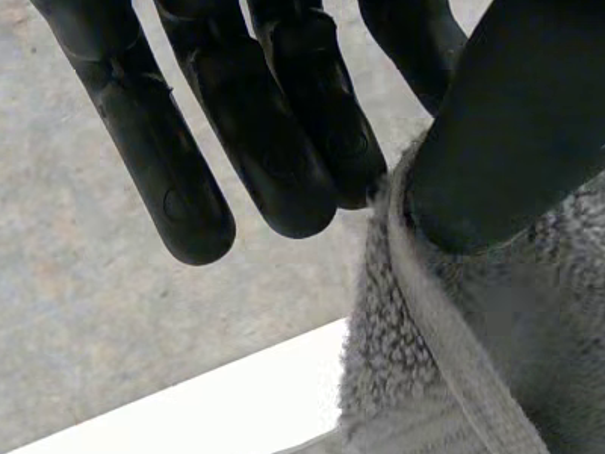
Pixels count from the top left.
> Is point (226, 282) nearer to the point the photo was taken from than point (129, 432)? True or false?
false
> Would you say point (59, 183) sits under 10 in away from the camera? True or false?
false
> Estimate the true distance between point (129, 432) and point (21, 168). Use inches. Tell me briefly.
Around 11 in.
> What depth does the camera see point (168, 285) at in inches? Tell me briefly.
26 in.
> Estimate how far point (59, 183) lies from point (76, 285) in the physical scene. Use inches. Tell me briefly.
4 in
